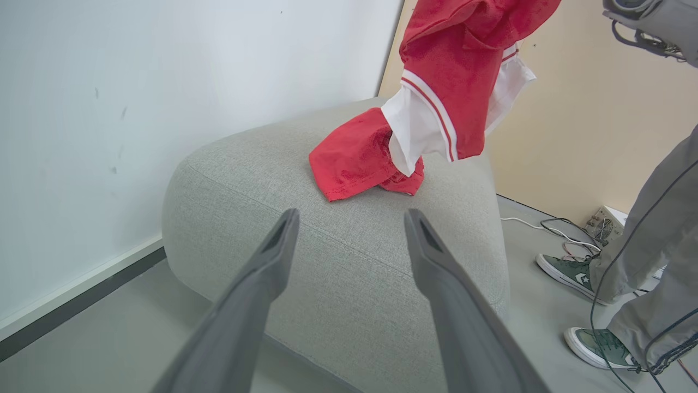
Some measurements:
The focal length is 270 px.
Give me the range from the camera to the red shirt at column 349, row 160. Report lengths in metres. 0.375 metres
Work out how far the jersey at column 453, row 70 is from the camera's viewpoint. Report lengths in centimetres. 30.1 centimetres
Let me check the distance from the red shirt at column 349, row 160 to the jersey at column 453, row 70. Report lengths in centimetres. 16.9 centimetres
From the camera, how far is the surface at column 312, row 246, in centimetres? 34.1 centimetres
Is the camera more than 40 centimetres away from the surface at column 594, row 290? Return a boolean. True
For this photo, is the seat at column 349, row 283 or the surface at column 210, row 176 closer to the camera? The seat at column 349, row 283
